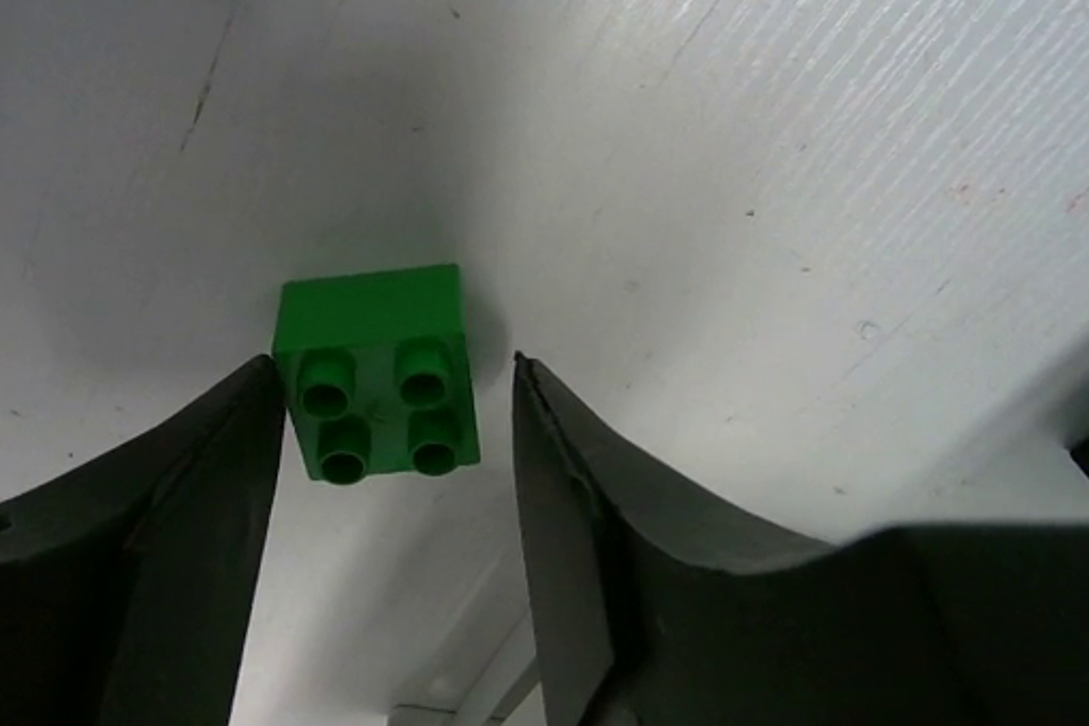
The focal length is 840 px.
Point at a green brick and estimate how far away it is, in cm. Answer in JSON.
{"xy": [372, 355], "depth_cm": 13.6}
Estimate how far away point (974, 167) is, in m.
0.140
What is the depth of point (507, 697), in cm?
20.3
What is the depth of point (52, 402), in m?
0.165
